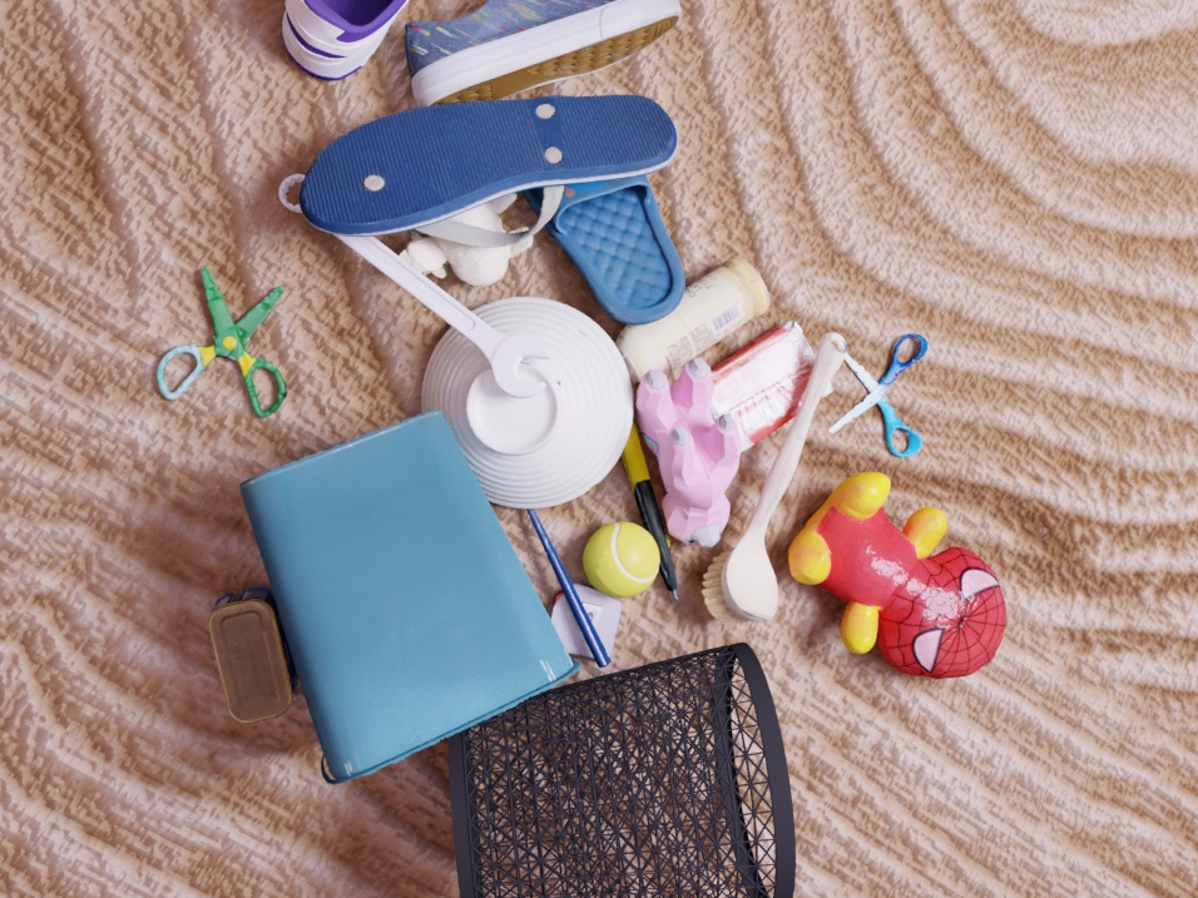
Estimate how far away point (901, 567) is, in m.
0.991
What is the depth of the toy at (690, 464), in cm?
97.4
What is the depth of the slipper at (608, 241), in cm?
95.4
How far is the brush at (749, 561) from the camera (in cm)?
99.7
